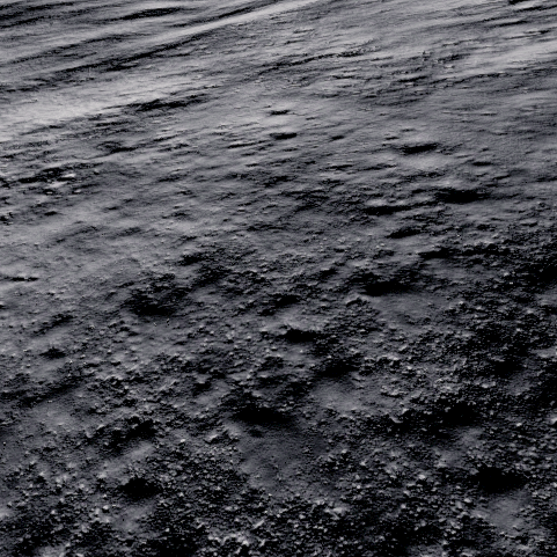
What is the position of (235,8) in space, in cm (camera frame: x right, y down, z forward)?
(-642, -3994, 5303)

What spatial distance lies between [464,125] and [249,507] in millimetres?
13752

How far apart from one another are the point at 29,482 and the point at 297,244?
7.86 metres

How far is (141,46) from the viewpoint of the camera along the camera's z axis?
129 ft

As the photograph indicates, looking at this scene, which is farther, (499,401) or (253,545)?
(499,401)

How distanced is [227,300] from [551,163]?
10.1 m

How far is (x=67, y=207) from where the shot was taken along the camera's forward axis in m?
14.0

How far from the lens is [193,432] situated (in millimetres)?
7049

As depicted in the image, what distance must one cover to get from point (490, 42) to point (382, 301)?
63.0 ft

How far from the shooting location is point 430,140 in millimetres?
13193

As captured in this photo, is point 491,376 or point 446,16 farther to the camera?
point 446,16

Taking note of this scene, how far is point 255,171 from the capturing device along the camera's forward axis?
545 inches

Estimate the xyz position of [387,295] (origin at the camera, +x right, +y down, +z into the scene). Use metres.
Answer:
(2.48, 0.38, 8.72)

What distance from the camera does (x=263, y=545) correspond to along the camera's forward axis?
579cm

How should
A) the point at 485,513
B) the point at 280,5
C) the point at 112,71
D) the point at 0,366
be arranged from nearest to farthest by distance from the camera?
the point at 485,513, the point at 0,366, the point at 112,71, the point at 280,5

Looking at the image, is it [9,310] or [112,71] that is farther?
[112,71]

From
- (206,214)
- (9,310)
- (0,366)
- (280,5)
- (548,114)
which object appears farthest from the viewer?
(280,5)

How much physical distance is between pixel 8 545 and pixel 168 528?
271 cm

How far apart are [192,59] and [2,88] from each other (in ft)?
62.8

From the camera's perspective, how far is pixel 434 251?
9.44 m

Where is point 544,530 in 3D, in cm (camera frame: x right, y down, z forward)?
(373, 354, 559)

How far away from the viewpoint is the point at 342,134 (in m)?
14.8

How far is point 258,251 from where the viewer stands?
1042cm
